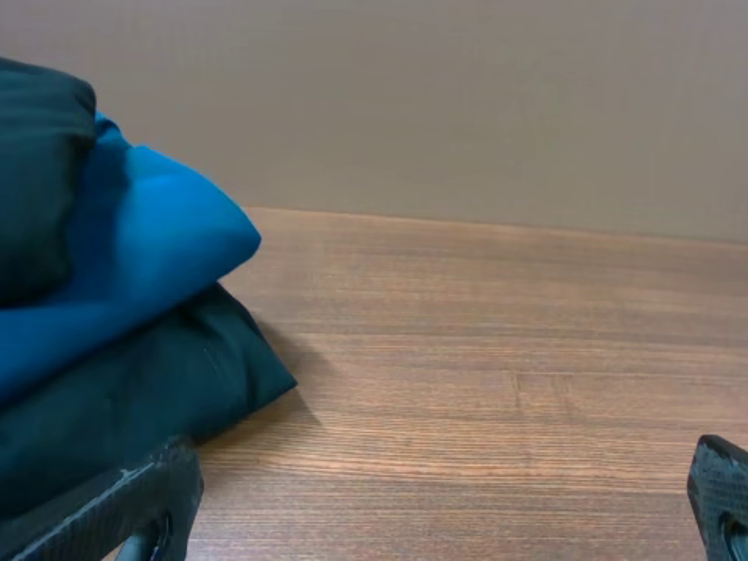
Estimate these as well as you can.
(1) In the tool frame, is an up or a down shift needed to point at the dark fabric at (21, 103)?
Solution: Up.
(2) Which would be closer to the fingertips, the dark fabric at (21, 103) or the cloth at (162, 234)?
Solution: The cloth.
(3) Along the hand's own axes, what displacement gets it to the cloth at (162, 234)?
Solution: Left: 16.1 cm, down: 2.8 cm, forward: 19.4 cm.
